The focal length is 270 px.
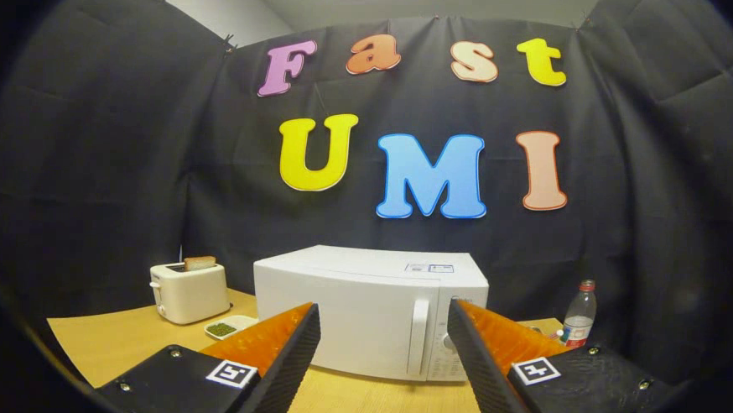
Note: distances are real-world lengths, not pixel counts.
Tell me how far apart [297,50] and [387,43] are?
0.430 metres

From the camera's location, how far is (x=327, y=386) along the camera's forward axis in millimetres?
383

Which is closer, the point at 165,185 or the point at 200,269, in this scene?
the point at 200,269

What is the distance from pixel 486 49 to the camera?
2.751 feet

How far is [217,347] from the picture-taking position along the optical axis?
0.291ft

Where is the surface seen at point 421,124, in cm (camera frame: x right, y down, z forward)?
(17.8, -30.8, 85.2)

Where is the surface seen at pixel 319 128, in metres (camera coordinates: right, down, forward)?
(-0.172, -0.320, 0.949)

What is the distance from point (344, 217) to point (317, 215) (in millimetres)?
95

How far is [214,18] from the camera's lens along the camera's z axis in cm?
130.3

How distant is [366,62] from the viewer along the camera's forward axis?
3.117 feet

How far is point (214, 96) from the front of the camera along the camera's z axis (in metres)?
1.084

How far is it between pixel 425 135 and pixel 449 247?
0.410 meters

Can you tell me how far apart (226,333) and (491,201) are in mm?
829

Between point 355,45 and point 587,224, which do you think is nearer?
point 587,224

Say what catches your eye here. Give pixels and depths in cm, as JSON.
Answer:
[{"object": "cream toaster", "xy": [188, 292], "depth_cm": 55.3}, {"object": "white box-shaped microwave", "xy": [372, 311], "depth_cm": 39.2}]

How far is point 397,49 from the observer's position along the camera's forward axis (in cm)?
92.5

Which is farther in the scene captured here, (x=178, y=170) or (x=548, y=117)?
(x=178, y=170)

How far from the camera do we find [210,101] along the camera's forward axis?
3.552 ft
